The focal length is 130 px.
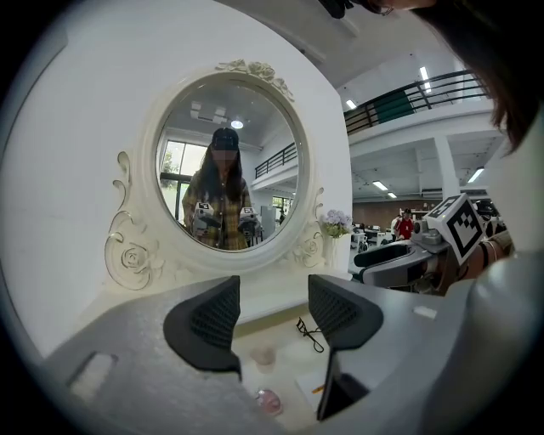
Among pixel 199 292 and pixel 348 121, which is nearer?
pixel 199 292

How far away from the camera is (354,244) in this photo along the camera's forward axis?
16.545 feet

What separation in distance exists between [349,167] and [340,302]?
0.860 metres

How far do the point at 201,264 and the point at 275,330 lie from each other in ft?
0.826

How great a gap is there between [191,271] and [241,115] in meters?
0.477

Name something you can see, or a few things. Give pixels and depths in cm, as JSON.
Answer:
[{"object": "curler", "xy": [307, 329], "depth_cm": 26.5}]

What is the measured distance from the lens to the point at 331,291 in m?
0.062

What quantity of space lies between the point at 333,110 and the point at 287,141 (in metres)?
0.553

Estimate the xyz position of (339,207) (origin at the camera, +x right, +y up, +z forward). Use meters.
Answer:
(0.324, 0.035, 0.589)

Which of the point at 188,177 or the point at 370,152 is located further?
the point at 370,152

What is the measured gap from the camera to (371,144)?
1950 millimetres

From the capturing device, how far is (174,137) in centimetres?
25.1

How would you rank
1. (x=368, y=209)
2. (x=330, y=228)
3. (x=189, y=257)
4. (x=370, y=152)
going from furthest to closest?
(x=368, y=209) → (x=370, y=152) → (x=330, y=228) → (x=189, y=257)

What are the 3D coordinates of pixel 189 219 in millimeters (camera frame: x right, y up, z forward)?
(-208, -12, 283)

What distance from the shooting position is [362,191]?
4680 mm

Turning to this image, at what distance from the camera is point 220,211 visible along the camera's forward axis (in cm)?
33.1

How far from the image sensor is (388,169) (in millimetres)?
2906

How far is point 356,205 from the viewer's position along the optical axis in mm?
5171
